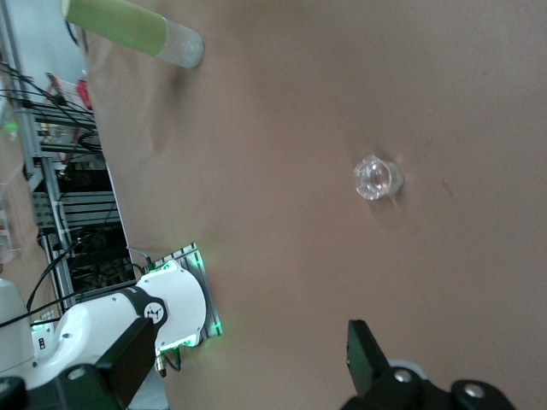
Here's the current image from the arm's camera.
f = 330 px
Which one is more in the foreground, the surface at (x=306, y=252) or the surface at (x=178, y=261)?
the surface at (x=306, y=252)

Which one is more in the foreground, the surface at (x=140, y=358) or the surface at (x=368, y=252)?
the surface at (x=140, y=358)

Which one is more in the foreground, the surface at (x=116, y=198) or the surface at (x=95, y=336)?
the surface at (x=95, y=336)

Could you tell me how far apart the surface at (x=116, y=198) and the surface at (x=140, y=358) really are? Answer in meters.
0.832 meters

Camera-to-surface at (x=38, y=237) range? Answer in meters.
1.283 meters

I'd like to know the distance between the surface at (x=368, y=252) and the surface at (x=306, y=252). Answer in meters.
0.104 meters

